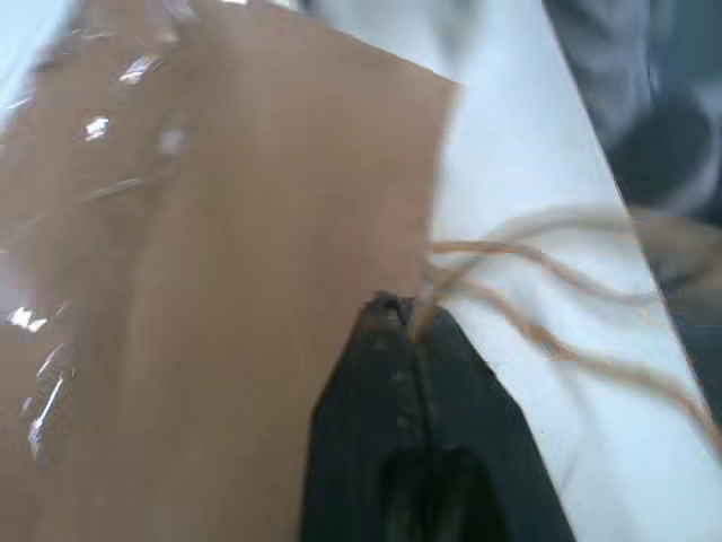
distance camera to point (584, 487): 0.123 meters
further back: point (552, 288) or point (643, 486): Point (552, 288)
depth order point (607, 245) vs point (402, 351) - farther: Point (607, 245)
direct distance point (635, 420)–point (607, 245): 0.058 meters
